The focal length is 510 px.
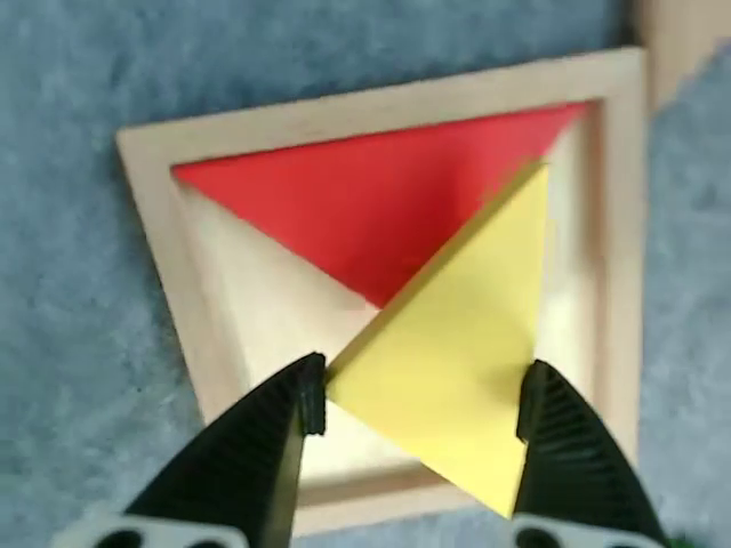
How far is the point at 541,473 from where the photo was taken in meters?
0.09

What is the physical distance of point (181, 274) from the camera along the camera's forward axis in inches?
5.01

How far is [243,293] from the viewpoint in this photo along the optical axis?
0.14 meters

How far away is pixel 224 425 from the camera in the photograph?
9.5 centimetres

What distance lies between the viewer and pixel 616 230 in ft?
0.44

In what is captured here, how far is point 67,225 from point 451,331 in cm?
9.8

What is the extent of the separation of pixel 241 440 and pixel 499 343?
0.182 ft

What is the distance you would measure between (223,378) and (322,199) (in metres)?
0.06

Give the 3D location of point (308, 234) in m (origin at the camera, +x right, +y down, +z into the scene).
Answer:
(-0.017, -0.010, 0.126)

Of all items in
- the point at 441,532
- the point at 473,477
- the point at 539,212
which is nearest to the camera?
the point at 539,212

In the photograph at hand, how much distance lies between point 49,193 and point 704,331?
0.605 feet

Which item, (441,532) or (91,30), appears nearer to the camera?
(91,30)

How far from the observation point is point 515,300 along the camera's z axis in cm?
10.7

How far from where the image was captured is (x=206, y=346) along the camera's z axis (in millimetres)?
134

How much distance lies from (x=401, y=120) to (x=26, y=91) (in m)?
0.09

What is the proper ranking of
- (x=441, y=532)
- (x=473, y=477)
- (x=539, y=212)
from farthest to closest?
(x=441, y=532) → (x=473, y=477) → (x=539, y=212)

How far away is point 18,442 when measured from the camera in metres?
0.15

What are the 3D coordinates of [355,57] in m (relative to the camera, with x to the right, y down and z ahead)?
(-0.005, -0.051, 0.122)

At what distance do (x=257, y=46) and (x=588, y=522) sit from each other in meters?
0.12

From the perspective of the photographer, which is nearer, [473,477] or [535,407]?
[535,407]

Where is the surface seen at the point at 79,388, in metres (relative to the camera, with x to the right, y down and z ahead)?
(-0.083, 0.032, 0.143)

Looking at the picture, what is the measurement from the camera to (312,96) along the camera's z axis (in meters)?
0.12

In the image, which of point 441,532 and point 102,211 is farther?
point 441,532
